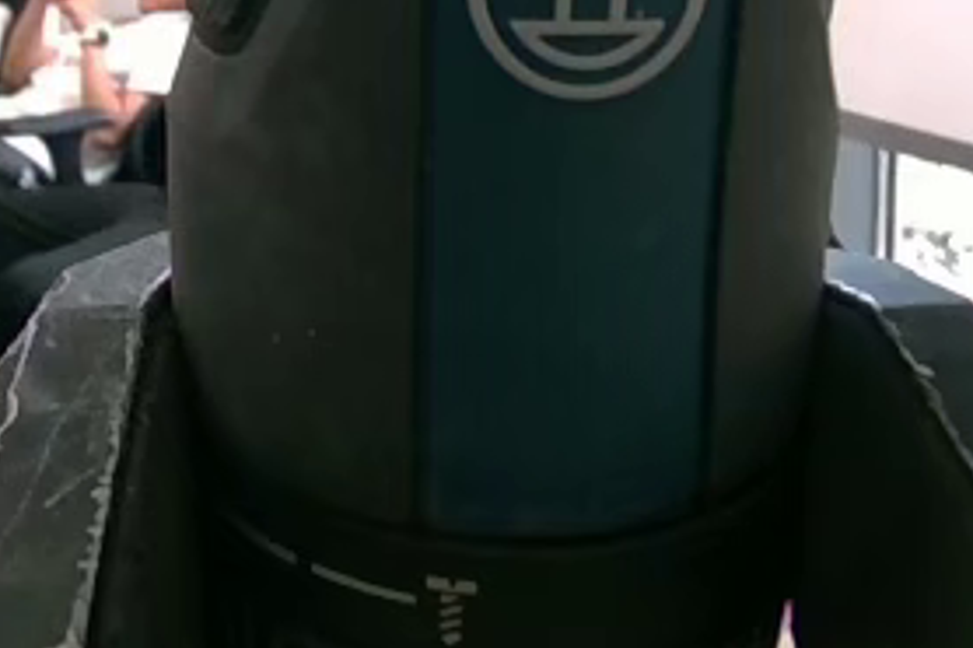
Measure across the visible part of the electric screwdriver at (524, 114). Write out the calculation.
True size ≈ 3.5 cm
Edge pixels: (173, 111), (834, 117)
Apparent size = √((834 − 173)² + (117 − 111)²) = 661 px
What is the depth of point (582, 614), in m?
0.074
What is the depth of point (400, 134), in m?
0.065
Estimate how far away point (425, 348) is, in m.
0.068
